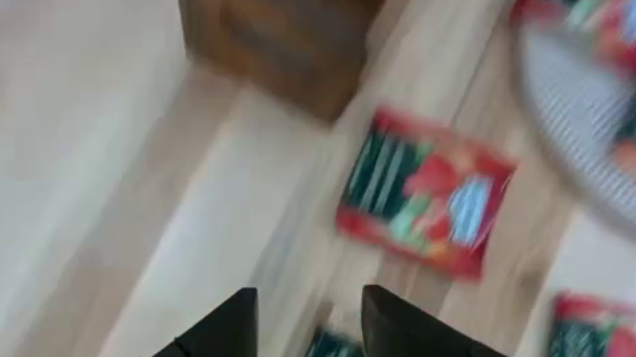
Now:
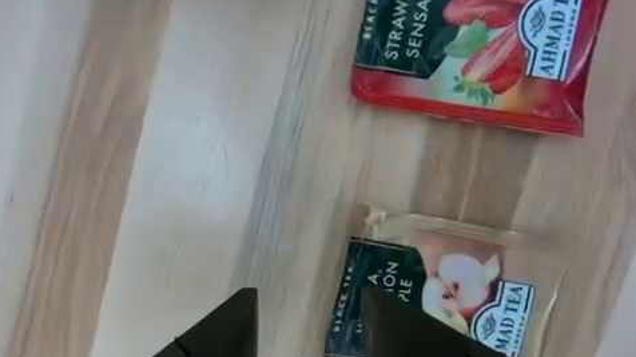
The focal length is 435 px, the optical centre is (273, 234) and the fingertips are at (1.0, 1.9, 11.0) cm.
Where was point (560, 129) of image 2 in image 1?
[468, 275]
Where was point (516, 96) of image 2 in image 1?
[442, 249]
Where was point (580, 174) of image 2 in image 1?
[478, 311]
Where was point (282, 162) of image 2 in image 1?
[276, 260]
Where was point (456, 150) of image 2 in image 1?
[399, 276]
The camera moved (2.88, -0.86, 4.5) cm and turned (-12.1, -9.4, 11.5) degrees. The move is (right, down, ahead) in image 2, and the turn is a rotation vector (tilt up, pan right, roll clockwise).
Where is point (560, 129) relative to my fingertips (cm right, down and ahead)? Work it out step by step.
Match in image 1: (468, 275)
Lens distortion: small
Corrected for the turn = (468, 275) rotated by (12.1, 9.4, -11.5) degrees = (560, 131)
Shift in y = 131 − 129 = 2 px, too small to triangulate
Estimated depth ≈ 13.6 cm
Right of the camera = (x − centre x) × depth / focal length = (560 − 273) × 13.6 / 435 = 9.0 cm
Down from the camera = (y − centre y) × depth / focal length = (129 − 234) × 13.6 / 435 = -3.3 cm
Offset = (right, down, depth) − fingertips = (9.0, -3.3, 13.6) − (1.0, 1.9, 11.0) = (8.0, -5.2, 2.6) cm
Would the fingertips close on that exact spot? no
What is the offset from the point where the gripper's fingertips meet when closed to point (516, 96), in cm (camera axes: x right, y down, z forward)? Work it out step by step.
Match in image 1: (442, 249)
Lens distortion: small, but the shift is too small to rely on once the turn is undone
Estimated depth ≈ 13.6 cm
Right of the camera = (x − centre x) × depth / focal length = (516 − 273) × 13.6 / 435 = 7.6 cm
Down from the camera = (y − centre y) × depth / focal length = (96 − 234) × 13.6 / 435 = -4.3 cm
Offset = (right, down, depth) − fingertips = (7.6, -4.3, 13.6) − (1.0, 1.9, 11.0) = (6.6, -6.2, 2.6) cm
Would the fingertips close on that exact spot? no
